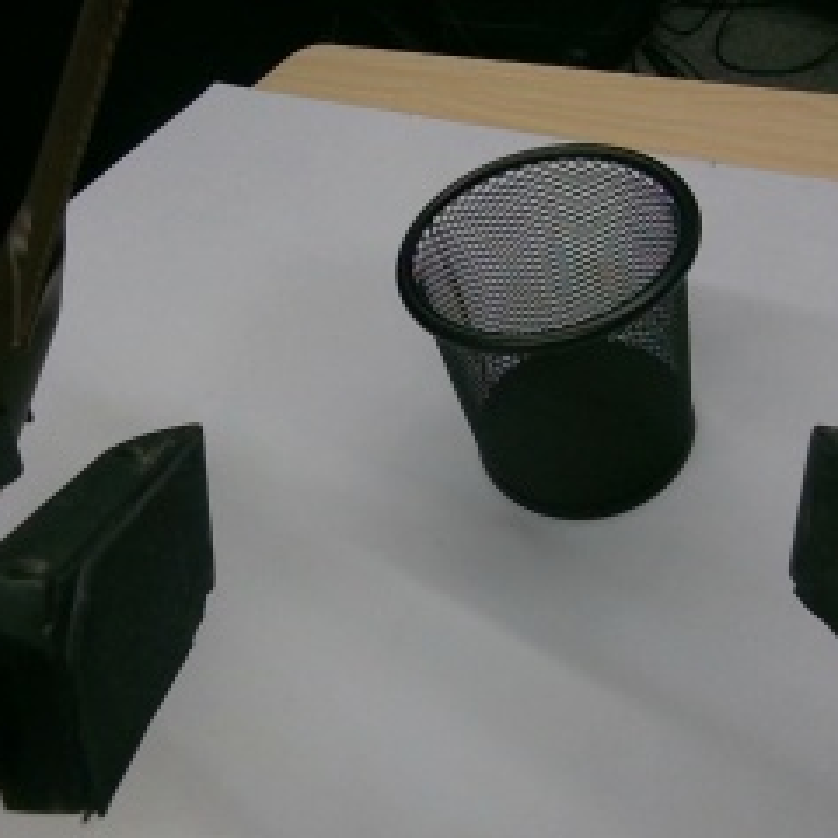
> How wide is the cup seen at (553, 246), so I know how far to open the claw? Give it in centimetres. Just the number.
7.8
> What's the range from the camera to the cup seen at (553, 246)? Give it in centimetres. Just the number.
27.8
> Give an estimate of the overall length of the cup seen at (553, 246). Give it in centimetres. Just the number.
12.4
